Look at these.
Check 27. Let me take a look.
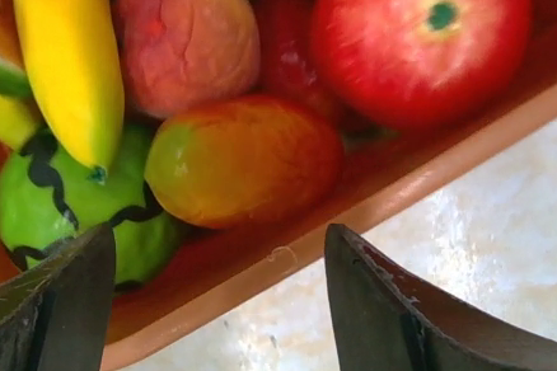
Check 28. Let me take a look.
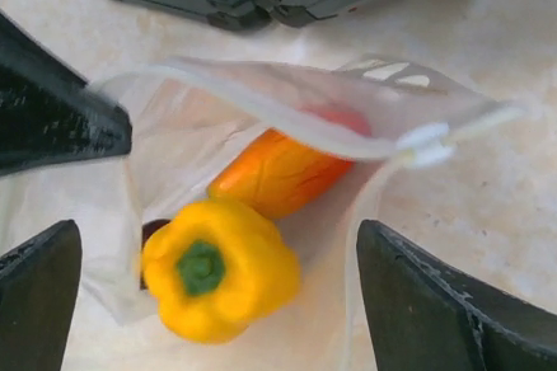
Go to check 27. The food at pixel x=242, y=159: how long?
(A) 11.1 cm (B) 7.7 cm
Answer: (B)
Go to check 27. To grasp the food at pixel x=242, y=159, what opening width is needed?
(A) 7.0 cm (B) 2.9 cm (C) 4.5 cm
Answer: (C)
